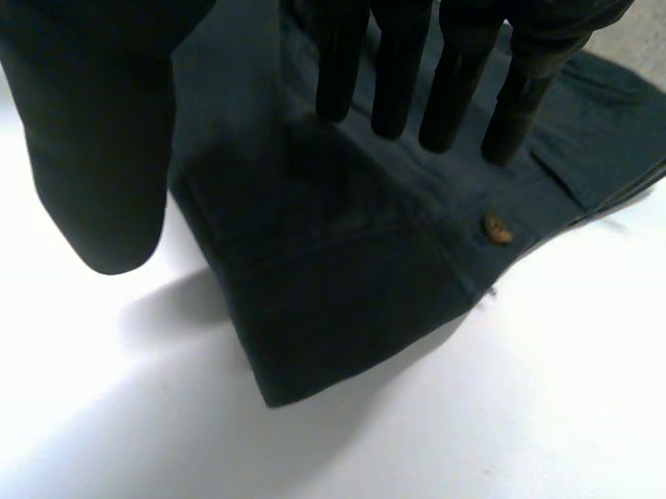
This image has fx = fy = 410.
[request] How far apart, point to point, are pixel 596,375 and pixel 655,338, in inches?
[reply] 2.4 in
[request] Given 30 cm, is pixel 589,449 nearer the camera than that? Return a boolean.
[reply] true
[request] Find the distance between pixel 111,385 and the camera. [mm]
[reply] 136 mm
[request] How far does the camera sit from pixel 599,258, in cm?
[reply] 24.4 cm
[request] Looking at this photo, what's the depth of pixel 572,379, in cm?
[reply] 17.3 cm
